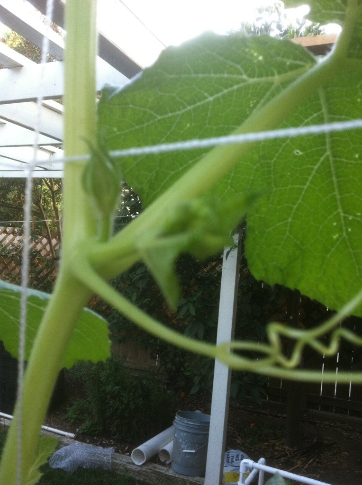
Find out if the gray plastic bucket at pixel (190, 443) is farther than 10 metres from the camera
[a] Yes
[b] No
b
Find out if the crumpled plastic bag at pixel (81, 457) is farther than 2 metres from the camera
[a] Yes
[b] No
a
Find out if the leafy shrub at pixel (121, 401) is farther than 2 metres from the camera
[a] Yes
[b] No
a
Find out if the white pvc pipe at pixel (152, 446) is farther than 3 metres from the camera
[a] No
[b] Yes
b
